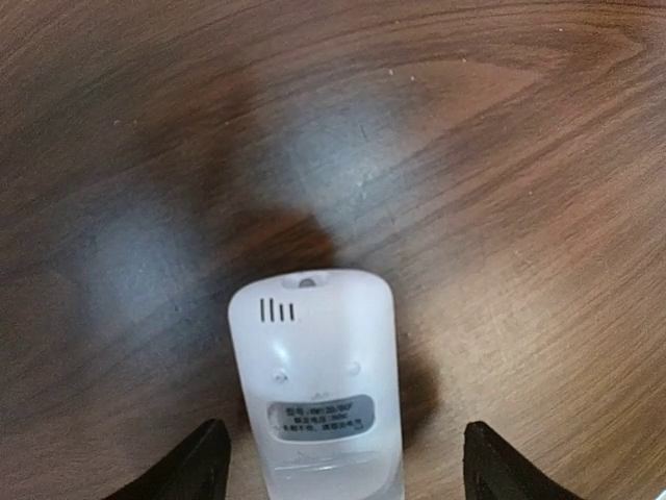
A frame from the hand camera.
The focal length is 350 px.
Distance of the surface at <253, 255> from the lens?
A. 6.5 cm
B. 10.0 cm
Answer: B.
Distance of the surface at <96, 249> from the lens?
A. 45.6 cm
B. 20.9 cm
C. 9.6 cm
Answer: C.
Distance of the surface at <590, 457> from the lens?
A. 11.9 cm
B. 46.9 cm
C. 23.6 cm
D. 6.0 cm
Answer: A.
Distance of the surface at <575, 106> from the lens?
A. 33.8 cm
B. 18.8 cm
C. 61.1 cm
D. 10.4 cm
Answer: D.
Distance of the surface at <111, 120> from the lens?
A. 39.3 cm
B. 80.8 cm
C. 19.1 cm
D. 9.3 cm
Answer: D.
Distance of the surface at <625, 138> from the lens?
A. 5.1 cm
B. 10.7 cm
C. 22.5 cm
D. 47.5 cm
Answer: B.
